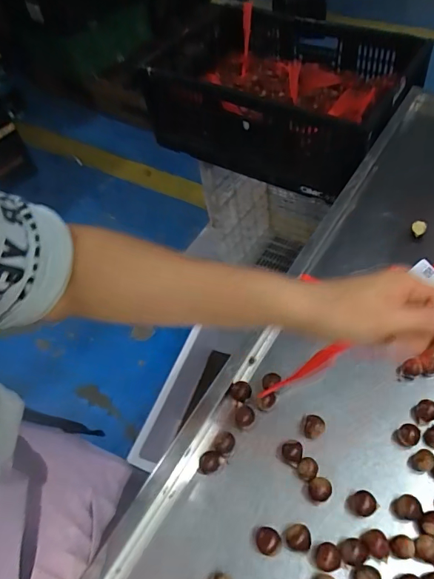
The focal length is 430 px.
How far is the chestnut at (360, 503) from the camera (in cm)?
41.9
